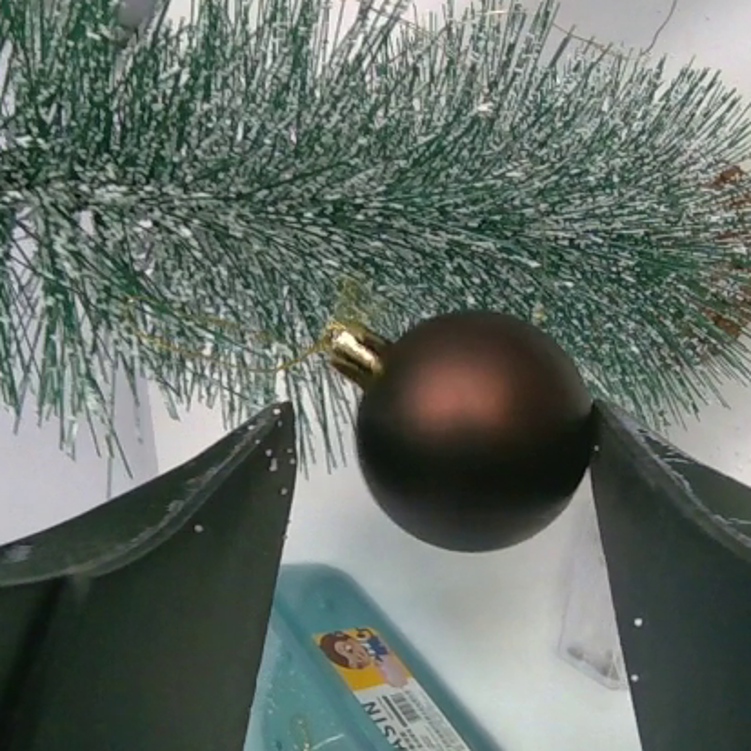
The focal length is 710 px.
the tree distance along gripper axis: 3.0 cm
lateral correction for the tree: left 5.6 cm
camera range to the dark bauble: 13.2 cm
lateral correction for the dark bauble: right 0.6 cm
